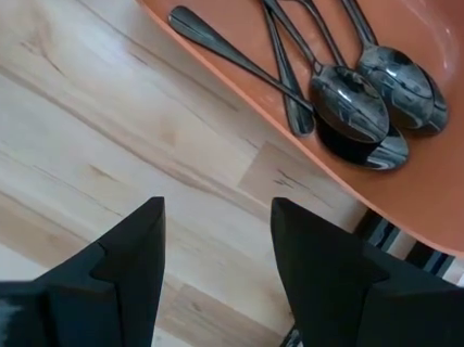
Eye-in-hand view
How far away along the pointing direction is the orange bin near <442, 183> from the gripper fingertips?
a) 6.1 cm b) 11.4 cm c) 40.5 cm d) 21.5 cm
b) 11.4 cm
sideways offset the orange bin near <442, 183> vs gripper
a) 15.9 cm to the right b) 15.9 cm to the left
a) 15.9 cm to the right
